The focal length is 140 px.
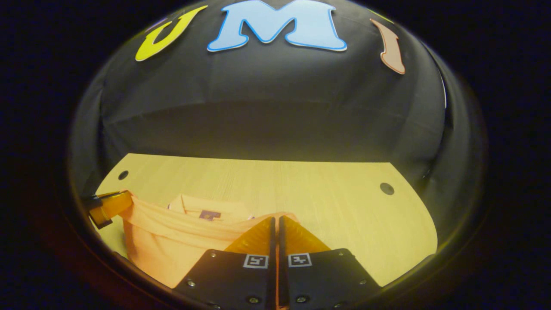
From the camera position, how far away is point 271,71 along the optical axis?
257 millimetres

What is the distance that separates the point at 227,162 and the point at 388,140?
0.545 meters

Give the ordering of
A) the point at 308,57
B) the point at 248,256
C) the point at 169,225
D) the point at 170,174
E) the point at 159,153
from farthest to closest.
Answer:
the point at 159,153
the point at 170,174
the point at 308,57
the point at 169,225
the point at 248,256

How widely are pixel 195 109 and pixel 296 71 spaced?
0.278 meters

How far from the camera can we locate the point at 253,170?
0.346 m

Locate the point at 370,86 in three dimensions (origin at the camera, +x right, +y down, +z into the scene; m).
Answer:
(0.265, -0.229, 0.264)

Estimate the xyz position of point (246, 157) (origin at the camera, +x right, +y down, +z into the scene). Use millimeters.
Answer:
(-84, -5, 386)

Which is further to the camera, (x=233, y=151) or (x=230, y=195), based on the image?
(x=233, y=151)

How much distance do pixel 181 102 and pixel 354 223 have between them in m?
0.534

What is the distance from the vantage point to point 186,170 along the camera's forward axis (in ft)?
1.043

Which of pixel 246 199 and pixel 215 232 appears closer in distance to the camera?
pixel 215 232

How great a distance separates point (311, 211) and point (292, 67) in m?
0.361

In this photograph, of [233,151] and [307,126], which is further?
[233,151]

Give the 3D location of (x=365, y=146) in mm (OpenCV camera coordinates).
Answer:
(290, -45, 377)

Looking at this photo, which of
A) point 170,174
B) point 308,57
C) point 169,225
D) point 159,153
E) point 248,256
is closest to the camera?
point 248,256

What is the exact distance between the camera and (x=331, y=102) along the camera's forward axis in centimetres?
30.1

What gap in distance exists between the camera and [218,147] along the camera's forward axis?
36.5 centimetres

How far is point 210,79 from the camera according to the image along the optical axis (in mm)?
257

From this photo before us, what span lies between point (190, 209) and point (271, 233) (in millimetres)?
197

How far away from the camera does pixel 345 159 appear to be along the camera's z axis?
0.402 m

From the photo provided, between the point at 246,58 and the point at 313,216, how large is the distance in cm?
41.9

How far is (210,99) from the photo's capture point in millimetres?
288

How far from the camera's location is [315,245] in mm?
83
